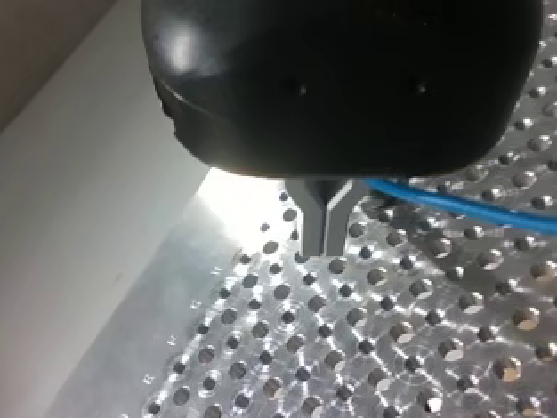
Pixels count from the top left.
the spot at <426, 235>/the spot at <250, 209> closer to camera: The spot at <426, 235>.
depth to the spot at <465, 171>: 24.2 cm.
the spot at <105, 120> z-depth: 195.0 cm.
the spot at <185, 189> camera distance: 149.0 cm.
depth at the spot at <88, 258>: 151.0 cm.
